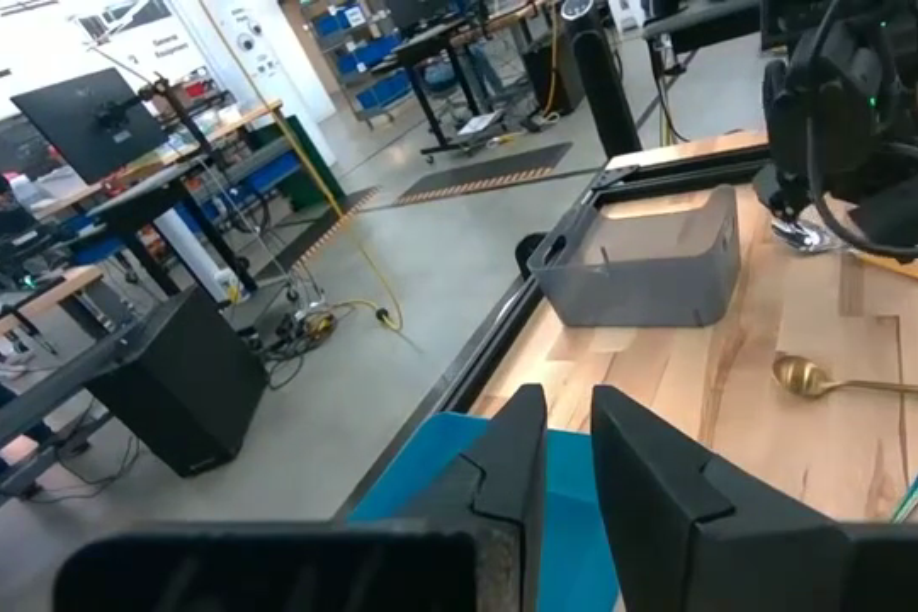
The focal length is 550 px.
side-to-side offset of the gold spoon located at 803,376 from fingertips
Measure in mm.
Measured left/right from the fingertips, the gold spoon located at 803,376 sits 203 millimetres to the right.
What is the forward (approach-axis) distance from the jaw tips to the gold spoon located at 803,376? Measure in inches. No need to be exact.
Depth-wise, along the approach, the gold spoon located at 803,376 lies in front of the fingers by 11 inches.
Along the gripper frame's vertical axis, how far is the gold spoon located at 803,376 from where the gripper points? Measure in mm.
For the arm to point straight at the gold spoon located at 803,376, its up/down shift in gripper coordinates is 132 millimetres down.
